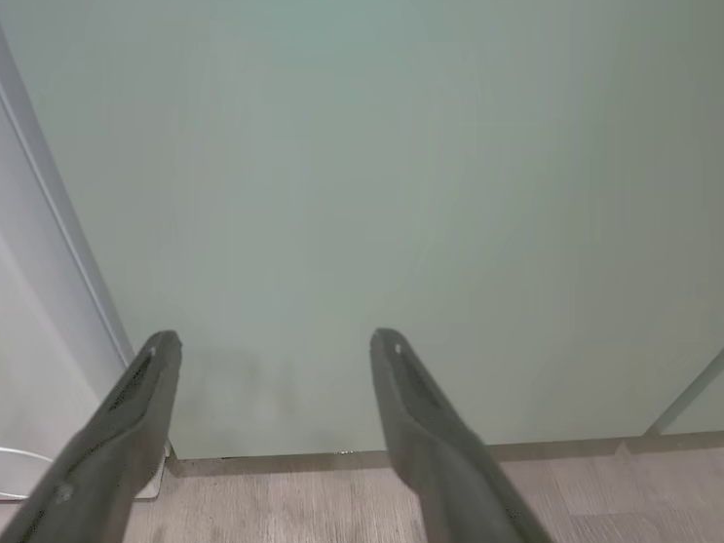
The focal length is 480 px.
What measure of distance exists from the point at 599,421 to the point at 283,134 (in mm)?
383

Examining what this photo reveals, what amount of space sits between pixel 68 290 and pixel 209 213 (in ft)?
0.328

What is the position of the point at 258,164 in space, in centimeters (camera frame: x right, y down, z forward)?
(-4.8, -5.0, 22.4)

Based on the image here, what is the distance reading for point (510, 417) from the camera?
1.373 ft

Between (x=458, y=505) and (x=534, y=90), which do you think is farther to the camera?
(x=534, y=90)

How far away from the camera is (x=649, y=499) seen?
0.524 meters

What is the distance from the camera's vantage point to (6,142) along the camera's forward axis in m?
0.195

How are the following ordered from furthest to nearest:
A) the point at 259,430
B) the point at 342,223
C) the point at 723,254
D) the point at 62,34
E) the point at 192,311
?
the point at 259,430 > the point at 723,254 > the point at 192,311 > the point at 342,223 > the point at 62,34

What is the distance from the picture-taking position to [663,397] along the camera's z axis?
16.90 inches

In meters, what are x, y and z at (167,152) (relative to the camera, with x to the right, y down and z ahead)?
(-0.088, -0.055, 0.211)

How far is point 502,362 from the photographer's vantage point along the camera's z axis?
362 millimetres

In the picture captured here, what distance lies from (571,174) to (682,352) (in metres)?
0.211

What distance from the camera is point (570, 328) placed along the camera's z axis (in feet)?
1.135

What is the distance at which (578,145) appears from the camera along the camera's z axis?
25.0 cm

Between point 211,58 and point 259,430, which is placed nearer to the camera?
point 211,58

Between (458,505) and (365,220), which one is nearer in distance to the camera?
(458,505)

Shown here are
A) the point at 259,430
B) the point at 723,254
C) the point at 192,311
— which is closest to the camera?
the point at 192,311

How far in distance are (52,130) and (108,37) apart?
5.0 centimetres

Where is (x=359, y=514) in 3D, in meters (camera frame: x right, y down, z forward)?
(-0.002, 0.246, 0.474)

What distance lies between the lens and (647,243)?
0.993 ft

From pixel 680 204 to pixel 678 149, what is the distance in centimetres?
3.8

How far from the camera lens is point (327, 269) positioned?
27.6 cm

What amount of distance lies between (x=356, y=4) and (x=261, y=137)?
6.4cm
